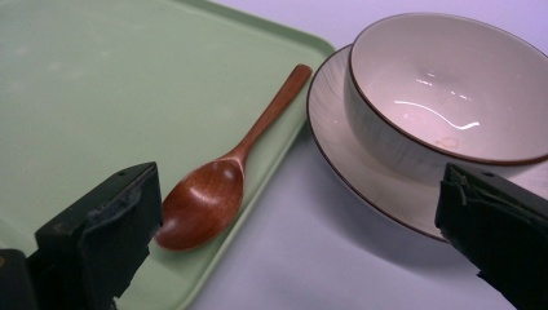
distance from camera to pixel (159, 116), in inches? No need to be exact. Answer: Close to 9 in.
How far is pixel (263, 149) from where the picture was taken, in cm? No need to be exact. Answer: Roughly 20 cm.
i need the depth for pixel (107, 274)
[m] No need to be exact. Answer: Approximately 0.06 m.
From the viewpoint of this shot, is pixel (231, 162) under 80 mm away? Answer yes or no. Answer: No
